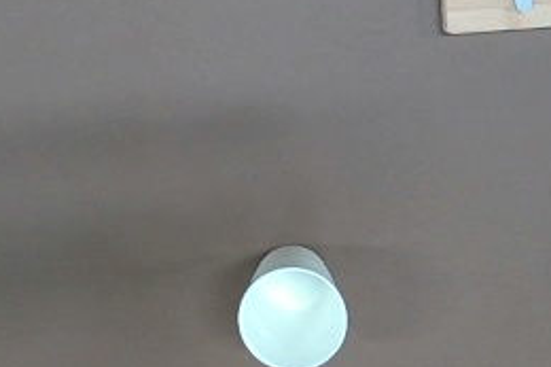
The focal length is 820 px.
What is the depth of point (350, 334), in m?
0.664
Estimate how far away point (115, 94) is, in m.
0.638
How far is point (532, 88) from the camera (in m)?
0.627
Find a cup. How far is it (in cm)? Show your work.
Location: (291, 312)
Edge pixels: (243, 334), (336, 288)
Size in pixels = √((336 - 243)² + (334 - 288)²) = 104 px
True size ≈ 7.4 cm
Depth = focal length · true size / size in pixels = 820 · 7.4 / 104 = 58.3 cm
